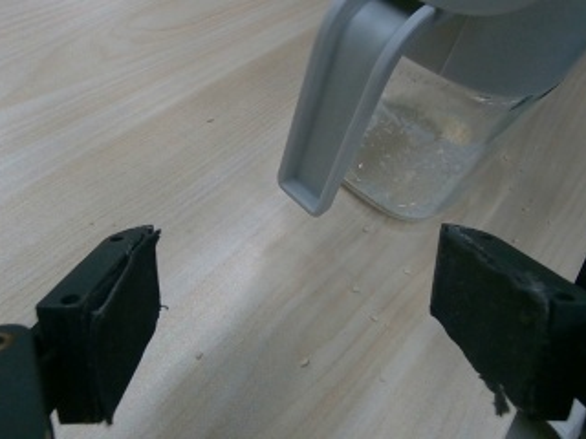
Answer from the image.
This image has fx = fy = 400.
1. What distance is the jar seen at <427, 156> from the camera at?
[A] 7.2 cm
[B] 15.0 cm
B
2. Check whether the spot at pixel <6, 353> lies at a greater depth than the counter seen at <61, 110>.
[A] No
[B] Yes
A
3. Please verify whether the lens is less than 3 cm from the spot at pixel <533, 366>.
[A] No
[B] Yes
A
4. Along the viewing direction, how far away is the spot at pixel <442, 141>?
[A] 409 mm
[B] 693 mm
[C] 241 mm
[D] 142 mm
D
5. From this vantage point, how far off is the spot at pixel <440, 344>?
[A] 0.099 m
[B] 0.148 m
B
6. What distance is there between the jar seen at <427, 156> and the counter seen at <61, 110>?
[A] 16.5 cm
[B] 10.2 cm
A
